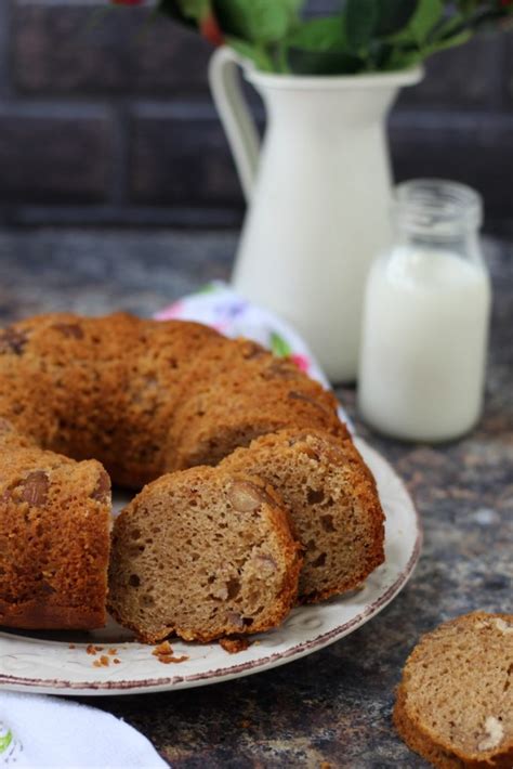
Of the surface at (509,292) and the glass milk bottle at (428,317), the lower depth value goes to the glass milk bottle at (428,317).
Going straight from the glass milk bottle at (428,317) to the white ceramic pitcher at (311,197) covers 10.8 centimeters.
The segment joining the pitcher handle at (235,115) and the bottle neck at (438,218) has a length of 17.2 centimeters.
